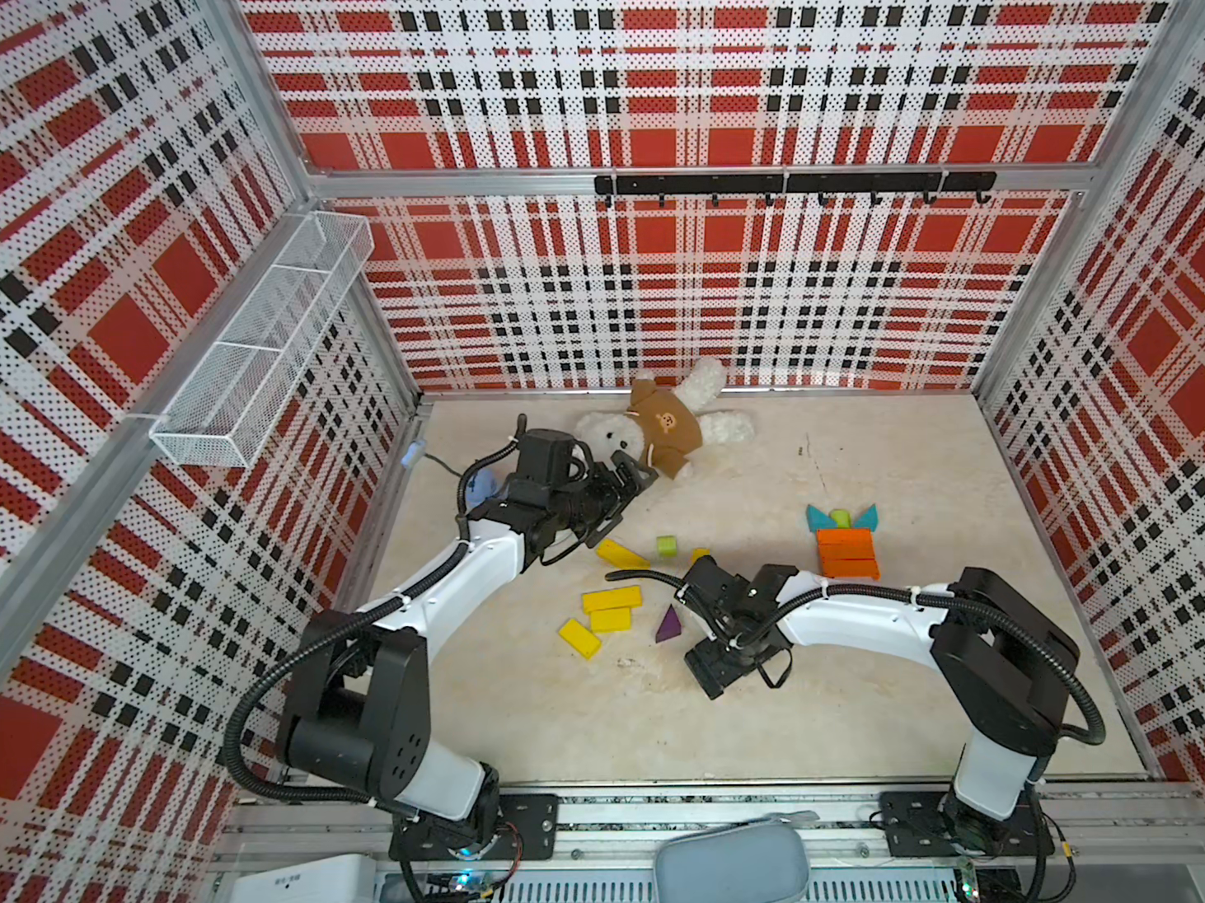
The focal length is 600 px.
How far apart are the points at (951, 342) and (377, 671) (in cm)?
114.1
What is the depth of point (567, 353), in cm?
122.2
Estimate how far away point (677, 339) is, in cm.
120.1
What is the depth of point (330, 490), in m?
0.996
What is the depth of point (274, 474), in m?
0.858
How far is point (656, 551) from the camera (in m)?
0.997
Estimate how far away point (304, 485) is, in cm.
92.8
